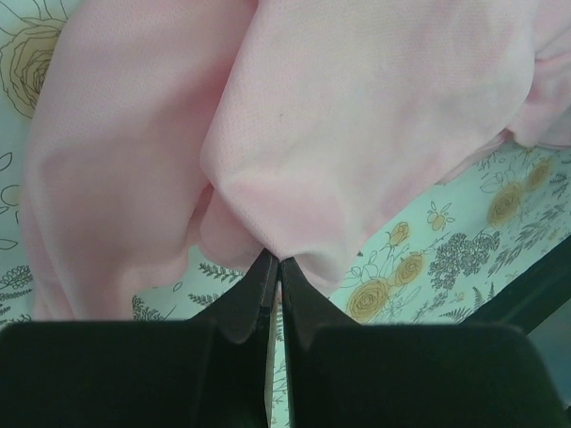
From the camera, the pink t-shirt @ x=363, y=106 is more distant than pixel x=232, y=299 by 7.6 cm.
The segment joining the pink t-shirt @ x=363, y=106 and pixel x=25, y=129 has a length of 14.0 cm.
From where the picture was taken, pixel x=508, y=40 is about 16.7 cm away.
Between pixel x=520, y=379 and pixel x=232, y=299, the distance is 7.0 cm.
